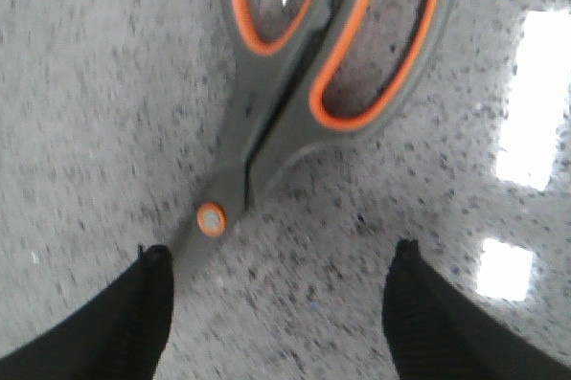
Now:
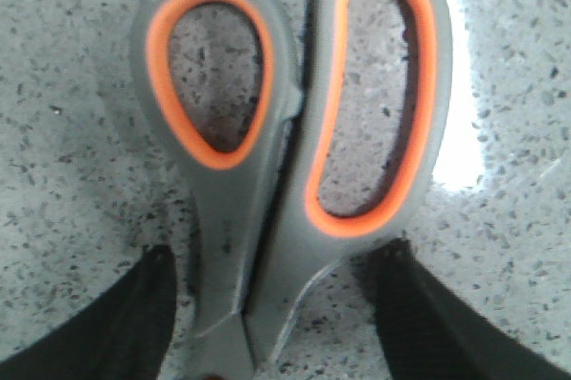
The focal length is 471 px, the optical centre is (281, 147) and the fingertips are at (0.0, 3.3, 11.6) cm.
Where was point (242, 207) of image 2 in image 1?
[266, 87]
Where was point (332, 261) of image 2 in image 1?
[317, 144]
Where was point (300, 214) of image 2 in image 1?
[303, 102]
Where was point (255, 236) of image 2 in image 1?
[269, 112]
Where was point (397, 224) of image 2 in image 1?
[373, 135]
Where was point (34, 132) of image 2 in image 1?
out of view
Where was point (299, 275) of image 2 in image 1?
[291, 146]
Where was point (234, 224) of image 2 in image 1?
[257, 98]
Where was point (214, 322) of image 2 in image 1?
[226, 165]
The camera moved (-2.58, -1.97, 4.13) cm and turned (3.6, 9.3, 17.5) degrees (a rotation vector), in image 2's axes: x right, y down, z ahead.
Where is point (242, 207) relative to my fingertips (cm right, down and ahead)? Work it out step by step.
Same point in image 1: (266, 87)
Lens distortion: small
Without the rotation = (266, 87) rotated by (-3.6, -9.3, -17.5) degrees = (177, 135)
Parallax in y = 135 - 207 = -72 px
Pixels from centre = 135 - 147 = -12 px
Depth = (focal length * move down - pixels from centre * move ahead) / parallax = (471 * (-1.97) - (-12) * 4.13) / (-72) = (-927.87 - (-49.56)) / (-72) = -878.31 / (-72) = 12.2 cm
Right of the camera = (x - centre x) * depth / focal length = (242 - 281) * 12.2 / 471 = -1.0 cm
Down from the camera = (y - centre y) * depth / focal length = (207 - 147) * 12.2 / 471 = 1.6 cm
From the fingertips = (right, down, depth) - fingertips = (-1.0, 1.6, 12.2) - (0.0, 3.3, 11.6) = (-1.0, -1.7, 0.6) cm
Between the fingers? maybe
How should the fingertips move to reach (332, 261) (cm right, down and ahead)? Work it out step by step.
Same point in image 1: (317, 144)
Lens distortion: small
Without the rotation = (317, 144) rotated by (-3.6, -9.3, -17.5) degrees = (243, 174)
Parallax in x = 243 - 332 = -89 px
Pixels from centre = 243 - 281 = -38 px
Depth = (focal length * move right - pixels from centre * move ahead) / parallax = (471 * (-2.58) - (-38) * 4.13) / (-89) = (-1215.18 - (-156.94)) / (-89) = -1058.24 / (-89) = 11.9 cm
Right of the camera = (x - centre x) * depth / focal length = (332 - 281) * 11.9 / 471 = 1.3 cm
Down from the camera = (y - centre y) * depth / focal length = (261 - 147) * 11.9 / 471 = 2.9 cm
From the fingertips = (right, down, depth) - fingertips = (1.3, 2.9, 11.9) - (0.0, 3.3, 11.6) = (1.3, -0.4, 0.3) cm
Between the fingers? yes
